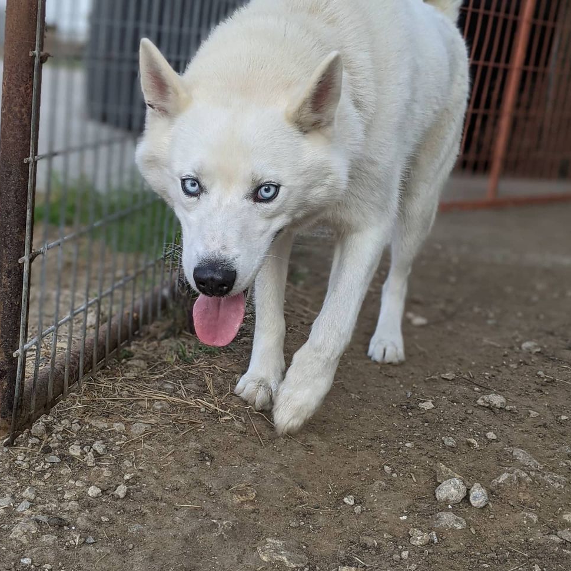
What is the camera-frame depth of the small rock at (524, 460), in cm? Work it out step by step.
Edges: (512, 449), (539, 468)
Real size parallel to the image plane ≈ 10.7 cm
Size in pixels = √((539 - 512)² + (468 - 449)²) = 33 px
Focal length ≈ 790 px
Depth = focal length · real size / size in pixels = 790 · 10.7 / 33 = 256.2 cm
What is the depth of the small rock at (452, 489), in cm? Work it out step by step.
Edges: (435, 491), (466, 491)
Real size parallel to the image plane ≈ 9.6 cm
Size in pixels = 466 - 435 = 31 px
Depth = focal length · real size / size in pixels = 790 · 9.6 / 31 = 244.6 cm
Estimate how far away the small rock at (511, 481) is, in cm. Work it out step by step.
Edges: (490, 485), (530, 476)
Real size parallel to the image plane ≈ 12.6 cm
Size in pixels = √((530 - 490)² + (485 - 476)²) = 41 px
Depth = focal length · real size / size in pixels = 790 · 12.6 / 41 = 242.8 cm
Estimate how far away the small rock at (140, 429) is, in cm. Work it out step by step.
Edges: (132, 435), (149, 424)
Real size parallel to the image plane ≈ 6.8 cm
Size in pixels = √((149 - 132)² + (435 - 424)²) = 20 px
Depth = focal length · real size / size in pixels = 790 · 6.8 / 20 = 268.6 cm
